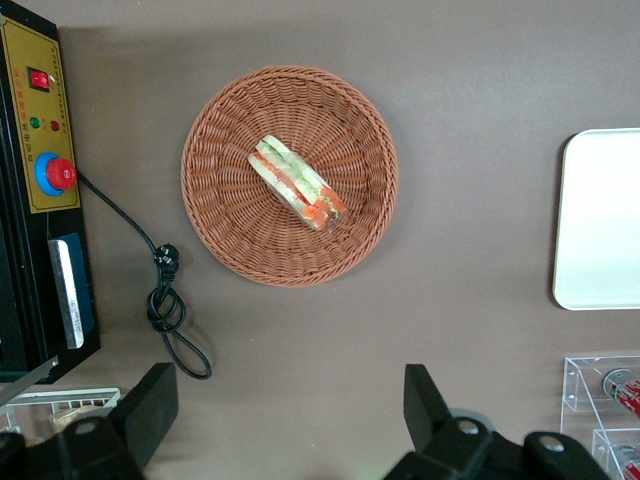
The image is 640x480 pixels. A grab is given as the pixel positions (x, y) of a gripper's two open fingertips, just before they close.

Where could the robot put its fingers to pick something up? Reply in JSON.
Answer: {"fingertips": [[138, 288], [189, 280]]}

